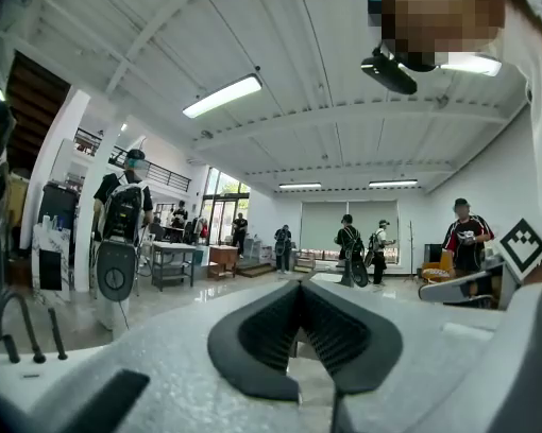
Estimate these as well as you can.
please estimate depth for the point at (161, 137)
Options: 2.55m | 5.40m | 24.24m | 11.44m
2.55m
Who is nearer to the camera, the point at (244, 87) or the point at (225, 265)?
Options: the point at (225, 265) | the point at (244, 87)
the point at (244, 87)
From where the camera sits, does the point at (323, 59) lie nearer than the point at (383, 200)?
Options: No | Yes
Yes
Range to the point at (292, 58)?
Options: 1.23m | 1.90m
1.23m
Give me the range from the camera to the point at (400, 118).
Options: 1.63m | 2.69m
1.63m
